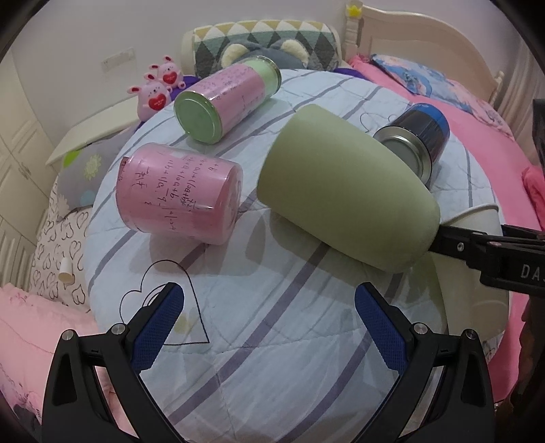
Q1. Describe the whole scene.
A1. Several cylinders that look like cans or rolls, in pink, green, dark blue and pale colours, lie on a striped grey cloth. Black gripper fingers reach in from the bottom and right edges. Behind them are pillows, soft toys and a bed with pink bedding.

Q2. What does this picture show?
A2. It shows a robot gripper over a striped grey cloth with several coloured cylinders lying on it, in a bedroom.

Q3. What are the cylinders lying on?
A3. They are lying on a light grey cloth with darker stripes.

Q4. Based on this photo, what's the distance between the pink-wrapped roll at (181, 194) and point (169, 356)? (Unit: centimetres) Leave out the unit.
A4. 10.1

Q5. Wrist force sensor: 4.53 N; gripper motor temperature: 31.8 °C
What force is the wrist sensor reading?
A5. The wrist force sensor reads 4.53 N.

